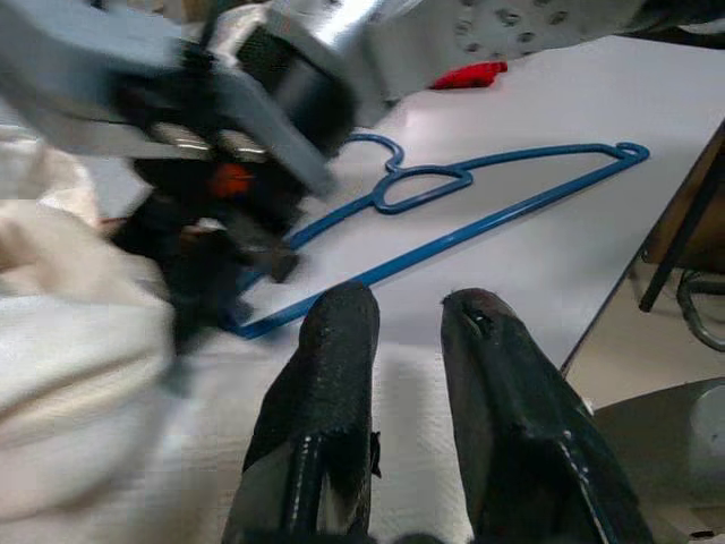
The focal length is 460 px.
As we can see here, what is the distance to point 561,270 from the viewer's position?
0.232m

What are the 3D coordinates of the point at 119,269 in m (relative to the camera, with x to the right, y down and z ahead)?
(-0.080, -0.001, 0.145)

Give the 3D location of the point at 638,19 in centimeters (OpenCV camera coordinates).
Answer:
(11.7, -11.2, 20.4)

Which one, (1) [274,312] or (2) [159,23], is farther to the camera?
(1) [274,312]

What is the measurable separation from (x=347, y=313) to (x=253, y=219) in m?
0.107

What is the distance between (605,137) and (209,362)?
0.319 metres

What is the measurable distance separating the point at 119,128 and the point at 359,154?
0.228 meters

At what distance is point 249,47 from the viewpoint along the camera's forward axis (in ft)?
0.571

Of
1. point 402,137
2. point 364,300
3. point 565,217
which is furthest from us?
point 402,137

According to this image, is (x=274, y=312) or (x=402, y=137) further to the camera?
(x=402, y=137)

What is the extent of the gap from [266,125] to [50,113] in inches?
2.42

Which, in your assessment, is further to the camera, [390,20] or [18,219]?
[390,20]

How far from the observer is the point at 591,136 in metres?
0.347

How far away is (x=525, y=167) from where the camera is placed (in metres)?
0.314

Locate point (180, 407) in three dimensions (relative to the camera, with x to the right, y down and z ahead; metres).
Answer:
(-0.070, 0.049, 0.168)

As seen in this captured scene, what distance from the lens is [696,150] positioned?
0.324 meters

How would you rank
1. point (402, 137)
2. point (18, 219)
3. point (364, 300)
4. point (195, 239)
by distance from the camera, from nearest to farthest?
point (364, 300) < point (18, 219) < point (195, 239) < point (402, 137)

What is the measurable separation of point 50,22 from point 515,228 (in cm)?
22.2

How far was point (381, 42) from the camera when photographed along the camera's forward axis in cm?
19.0

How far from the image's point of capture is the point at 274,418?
6.3cm

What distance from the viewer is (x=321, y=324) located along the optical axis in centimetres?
7.6

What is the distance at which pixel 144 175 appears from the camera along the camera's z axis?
0.532 feet
